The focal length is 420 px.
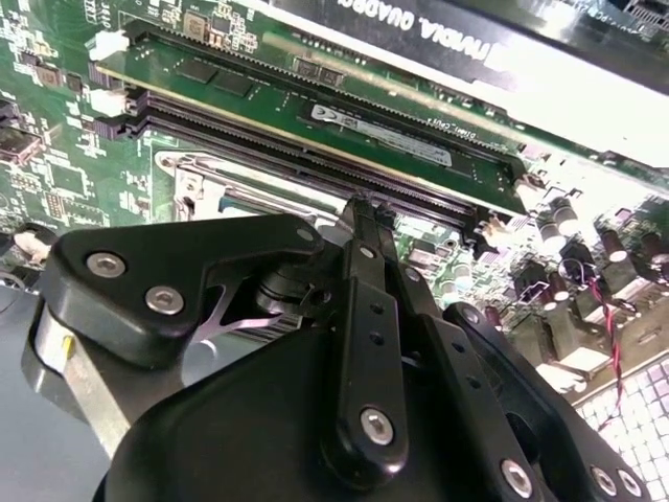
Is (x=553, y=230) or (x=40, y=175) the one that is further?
(x=40, y=175)

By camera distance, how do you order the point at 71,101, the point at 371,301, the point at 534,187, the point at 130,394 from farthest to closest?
1. the point at 71,101
2. the point at 534,187
3. the point at 371,301
4. the point at 130,394

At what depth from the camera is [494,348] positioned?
0.351 ft

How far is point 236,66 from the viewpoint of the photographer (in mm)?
135

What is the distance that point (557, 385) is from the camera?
0.196 meters

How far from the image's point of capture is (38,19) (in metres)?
0.138

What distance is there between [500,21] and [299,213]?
123 mm

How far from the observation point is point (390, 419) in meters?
0.064

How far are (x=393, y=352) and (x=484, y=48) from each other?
2.15 inches

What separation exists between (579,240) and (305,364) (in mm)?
147

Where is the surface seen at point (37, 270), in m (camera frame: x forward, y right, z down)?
(0.239, -0.172, 0.012)

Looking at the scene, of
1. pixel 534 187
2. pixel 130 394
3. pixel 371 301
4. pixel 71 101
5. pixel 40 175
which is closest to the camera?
pixel 130 394

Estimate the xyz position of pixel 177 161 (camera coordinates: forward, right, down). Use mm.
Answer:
(169, -64, -36)

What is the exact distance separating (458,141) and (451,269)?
0.069 metres

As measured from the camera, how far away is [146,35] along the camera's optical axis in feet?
0.431

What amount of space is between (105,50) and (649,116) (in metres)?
0.136

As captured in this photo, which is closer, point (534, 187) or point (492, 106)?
point (492, 106)

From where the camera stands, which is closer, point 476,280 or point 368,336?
point 368,336

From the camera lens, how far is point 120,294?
6.9cm

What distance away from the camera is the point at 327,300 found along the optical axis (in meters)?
0.105

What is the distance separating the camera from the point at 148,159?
173 mm

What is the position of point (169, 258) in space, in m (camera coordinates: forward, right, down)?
(0.081, -0.032, 0.002)

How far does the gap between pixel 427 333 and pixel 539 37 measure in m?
0.061
